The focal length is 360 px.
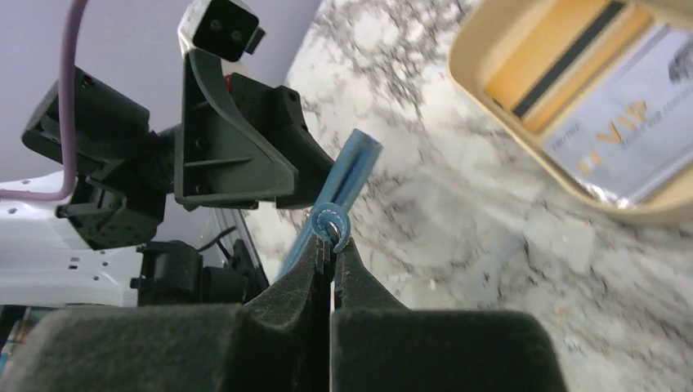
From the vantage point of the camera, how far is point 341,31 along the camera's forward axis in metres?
0.507

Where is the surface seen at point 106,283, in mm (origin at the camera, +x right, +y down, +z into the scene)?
(-272, 96, 394)

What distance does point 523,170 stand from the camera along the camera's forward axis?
0.242 m

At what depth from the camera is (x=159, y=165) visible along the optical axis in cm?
28.2

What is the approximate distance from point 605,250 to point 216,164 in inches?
9.00

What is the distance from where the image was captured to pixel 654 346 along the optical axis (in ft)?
0.552

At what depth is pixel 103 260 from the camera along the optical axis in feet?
1.307

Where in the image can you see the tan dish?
(483, 91)

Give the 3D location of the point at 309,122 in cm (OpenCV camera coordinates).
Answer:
(-5.7, -10.9, 51.3)

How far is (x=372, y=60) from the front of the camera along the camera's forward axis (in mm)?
426

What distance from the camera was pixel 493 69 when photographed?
27.2cm

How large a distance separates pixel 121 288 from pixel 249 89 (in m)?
0.294

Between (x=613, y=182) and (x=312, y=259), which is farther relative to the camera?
(x=613, y=182)

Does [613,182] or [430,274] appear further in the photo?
[430,274]

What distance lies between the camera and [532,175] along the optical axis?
0.237m

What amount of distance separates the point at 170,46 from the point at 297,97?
16.19 inches

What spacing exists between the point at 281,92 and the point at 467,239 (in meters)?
0.183

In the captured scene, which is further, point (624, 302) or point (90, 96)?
point (90, 96)
